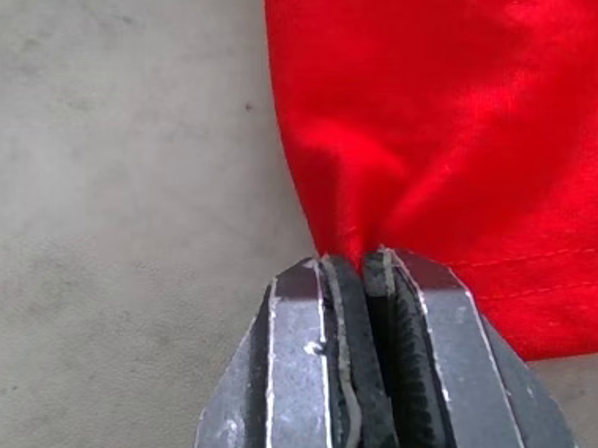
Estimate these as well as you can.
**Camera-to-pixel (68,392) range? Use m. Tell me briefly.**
Looks like 0.096 metres.

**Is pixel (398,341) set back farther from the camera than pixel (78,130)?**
no

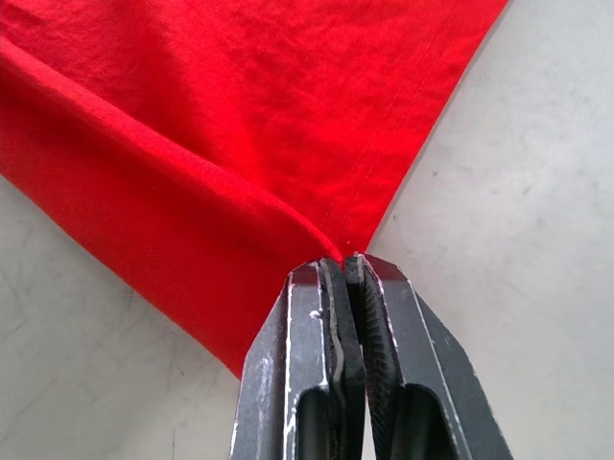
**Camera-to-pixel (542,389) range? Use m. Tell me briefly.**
Looks like 0.107 metres.

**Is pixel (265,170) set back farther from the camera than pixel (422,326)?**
yes

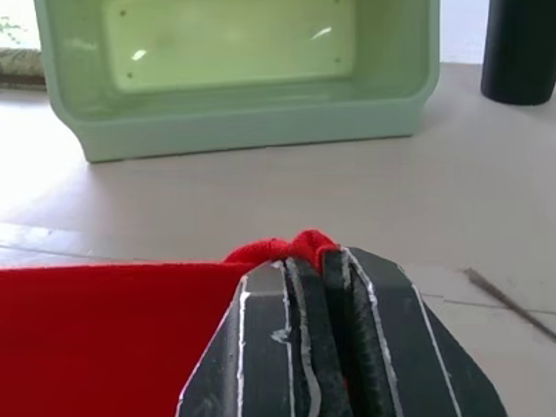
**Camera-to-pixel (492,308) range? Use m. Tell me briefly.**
Looks like 0.253 metres.

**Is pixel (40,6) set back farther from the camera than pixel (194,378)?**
yes

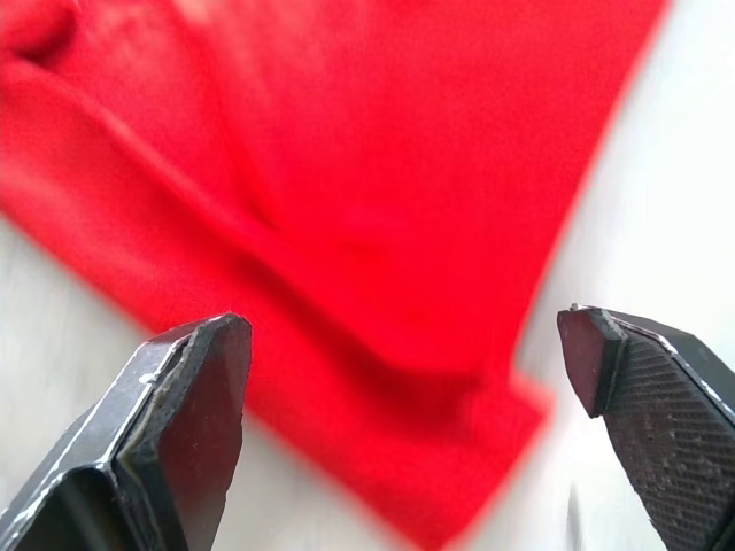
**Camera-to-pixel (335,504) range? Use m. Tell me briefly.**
Looks like 0.114 metres.

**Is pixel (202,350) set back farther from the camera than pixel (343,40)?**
no

